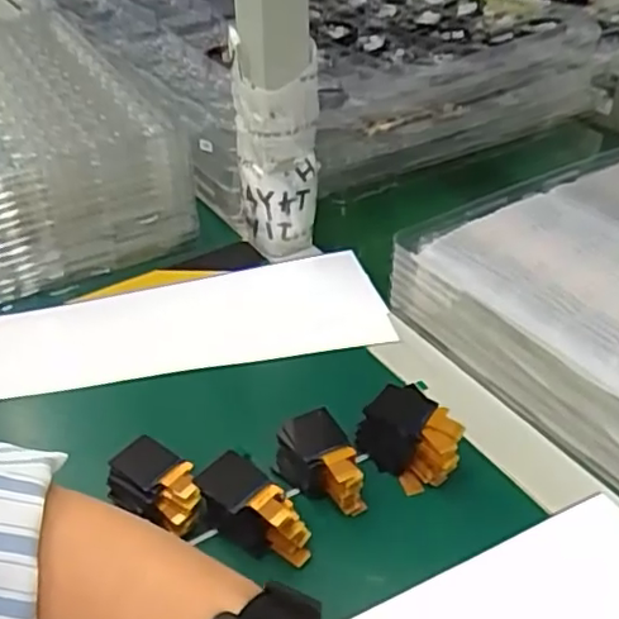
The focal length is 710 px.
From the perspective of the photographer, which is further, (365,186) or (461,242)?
(365,186)

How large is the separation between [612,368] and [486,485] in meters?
0.093

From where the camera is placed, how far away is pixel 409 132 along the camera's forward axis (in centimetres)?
67.6

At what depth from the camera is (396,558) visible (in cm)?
36.4

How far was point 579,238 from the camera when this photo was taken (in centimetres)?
49.6

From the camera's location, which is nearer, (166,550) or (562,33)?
(166,550)

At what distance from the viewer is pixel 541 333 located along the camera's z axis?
42.1cm

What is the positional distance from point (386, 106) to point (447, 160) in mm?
85

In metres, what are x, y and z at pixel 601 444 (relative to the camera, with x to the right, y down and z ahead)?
(0.165, 0.077, 0.407)

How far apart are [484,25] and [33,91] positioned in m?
0.478

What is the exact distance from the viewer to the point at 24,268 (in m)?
0.533

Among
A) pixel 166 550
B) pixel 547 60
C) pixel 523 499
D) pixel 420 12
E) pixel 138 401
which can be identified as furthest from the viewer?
pixel 420 12

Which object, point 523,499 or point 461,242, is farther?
point 461,242

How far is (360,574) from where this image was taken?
357mm

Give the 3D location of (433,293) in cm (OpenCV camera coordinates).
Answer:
(8.3, -1.0, 48.7)

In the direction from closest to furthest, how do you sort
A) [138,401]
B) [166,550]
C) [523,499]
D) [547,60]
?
[166,550] → [523,499] → [138,401] → [547,60]

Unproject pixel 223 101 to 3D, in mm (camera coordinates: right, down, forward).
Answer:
(-78, -185, 655)

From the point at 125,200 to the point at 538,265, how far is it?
30.4cm

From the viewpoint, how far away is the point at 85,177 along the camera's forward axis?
1.726ft

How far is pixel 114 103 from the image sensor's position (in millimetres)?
622

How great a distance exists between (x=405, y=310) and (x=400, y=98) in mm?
247

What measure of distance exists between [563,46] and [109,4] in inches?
22.16

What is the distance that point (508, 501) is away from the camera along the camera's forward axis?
394 millimetres
